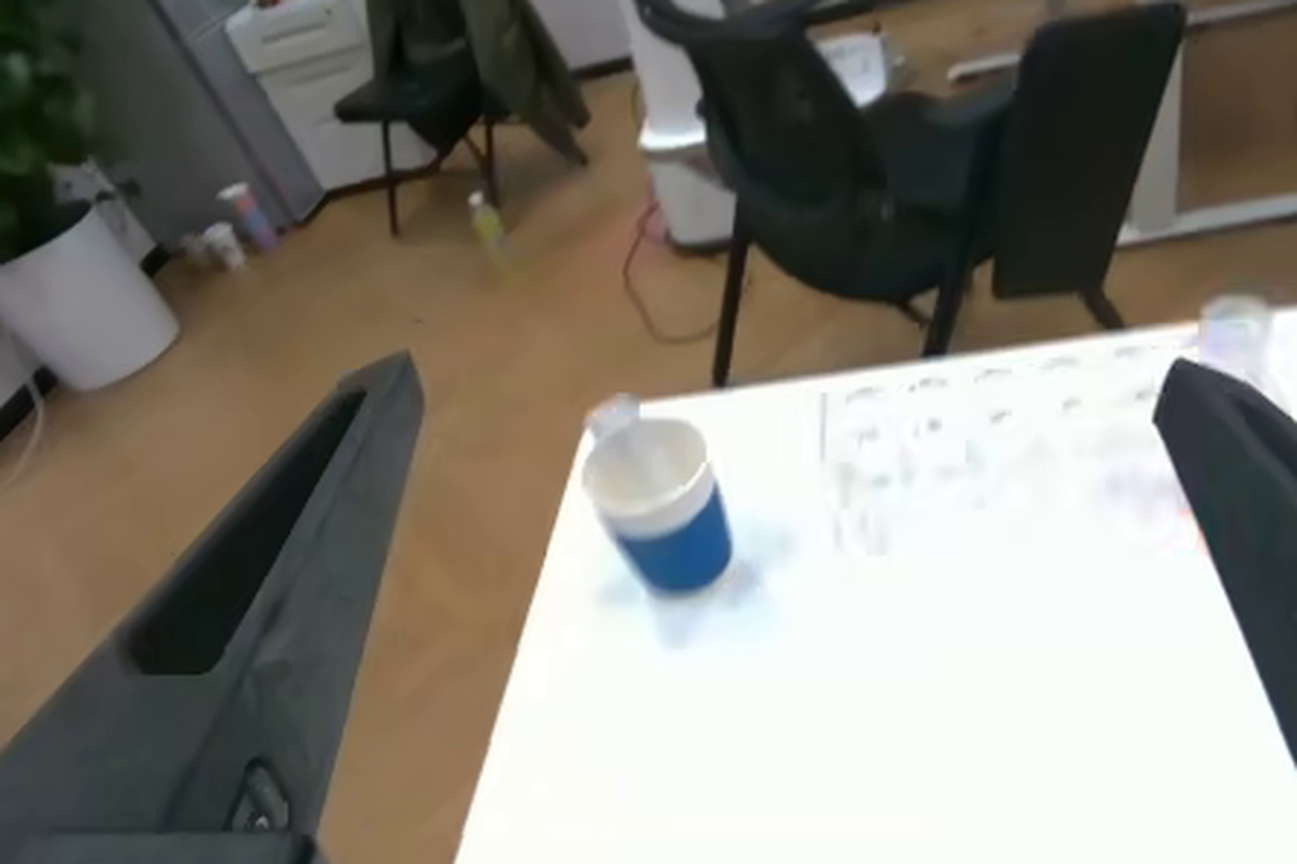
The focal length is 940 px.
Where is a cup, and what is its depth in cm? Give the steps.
Position in the image: (652, 487)
Endpoints: (628, 415), (683, 590)
Span in the image = √((683 - 628)² + (590 - 415)²) = 183 px
Physical span ≈ 10.7 cm
Distance = focal length × physical span / span in the image = 940 × 10.7 / 183 = 55.0 cm
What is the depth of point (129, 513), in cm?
209.7
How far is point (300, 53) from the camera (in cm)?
285.1
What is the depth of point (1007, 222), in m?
1.09
